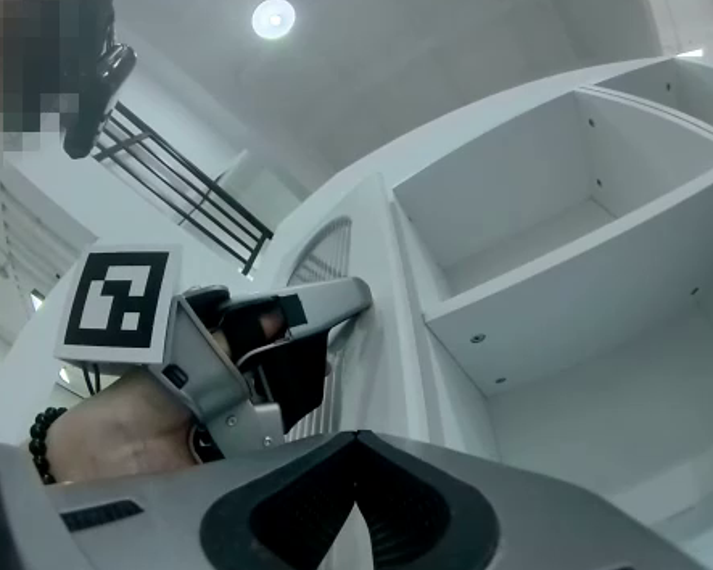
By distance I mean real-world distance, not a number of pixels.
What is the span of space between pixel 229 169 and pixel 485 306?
3.487 m

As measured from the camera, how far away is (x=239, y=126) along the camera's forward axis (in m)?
2.769

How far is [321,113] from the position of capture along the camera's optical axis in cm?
362.3

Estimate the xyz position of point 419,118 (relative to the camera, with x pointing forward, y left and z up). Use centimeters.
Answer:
(367.5, -104.1, 282.5)

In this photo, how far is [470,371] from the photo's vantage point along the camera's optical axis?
269 mm

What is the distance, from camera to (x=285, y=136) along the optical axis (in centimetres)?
368.4

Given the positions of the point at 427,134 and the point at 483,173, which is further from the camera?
the point at 427,134

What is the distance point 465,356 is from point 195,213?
2.450 m

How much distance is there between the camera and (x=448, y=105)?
3.483 meters

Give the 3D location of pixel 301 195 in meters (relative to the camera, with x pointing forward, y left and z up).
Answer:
(3.467, 0.798, 1.321)

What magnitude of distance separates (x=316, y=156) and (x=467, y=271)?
14.319 feet

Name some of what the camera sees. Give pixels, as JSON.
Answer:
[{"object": "boxy white shelves", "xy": [594, 250]}]

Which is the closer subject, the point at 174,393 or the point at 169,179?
the point at 174,393

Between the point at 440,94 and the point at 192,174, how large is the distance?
3.808m

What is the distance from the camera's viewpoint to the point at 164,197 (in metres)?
1.711

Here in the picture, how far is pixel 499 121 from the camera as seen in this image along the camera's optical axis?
1.157 feet

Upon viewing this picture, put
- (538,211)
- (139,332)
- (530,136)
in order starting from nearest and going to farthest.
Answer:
(139,332) < (530,136) < (538,211)

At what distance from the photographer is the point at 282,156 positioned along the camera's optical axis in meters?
3.258
